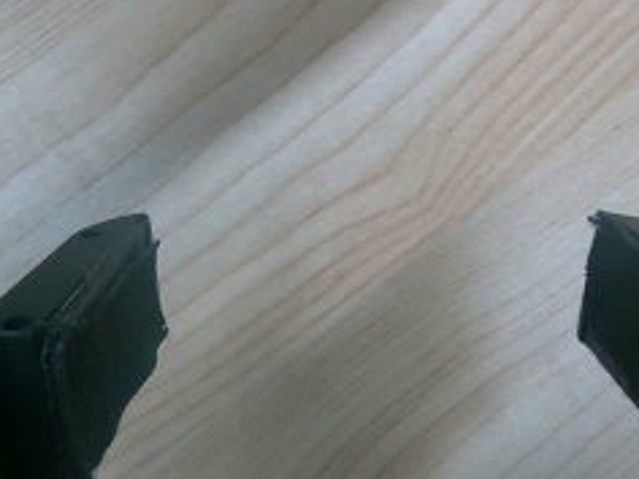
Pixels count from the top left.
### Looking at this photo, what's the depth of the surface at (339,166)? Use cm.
13.1 centimetres

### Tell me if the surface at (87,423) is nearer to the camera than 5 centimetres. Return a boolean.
false

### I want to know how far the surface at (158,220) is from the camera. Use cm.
12.9 centimetres

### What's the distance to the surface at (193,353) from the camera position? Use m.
0.125 metres

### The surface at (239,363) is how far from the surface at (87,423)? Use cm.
5.3 centimetres

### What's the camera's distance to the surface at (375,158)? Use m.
0.132 metres

